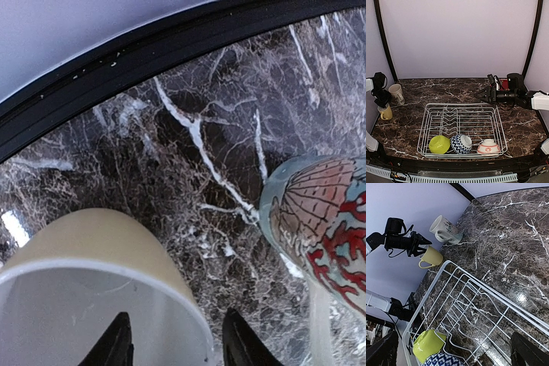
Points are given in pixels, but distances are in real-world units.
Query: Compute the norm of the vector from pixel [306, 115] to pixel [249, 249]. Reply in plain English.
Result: Pixel [249, 249] lies at a distance from pixel [306, 115] of about 11.0 centimetres.
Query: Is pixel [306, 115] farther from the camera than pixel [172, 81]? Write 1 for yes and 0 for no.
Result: 1
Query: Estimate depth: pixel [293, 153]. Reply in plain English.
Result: The image puts pixel [293, 153] at a depth of 18.4 centimetres.
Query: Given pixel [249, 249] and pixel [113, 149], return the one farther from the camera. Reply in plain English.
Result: Of the two, pixel [249, 249] and pixel [113, 149], the farther is pixel [249, 249].
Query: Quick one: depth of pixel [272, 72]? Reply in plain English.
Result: Relative to the camera, pixel [272, 72] sits at a depth of 17.1 centimetres.
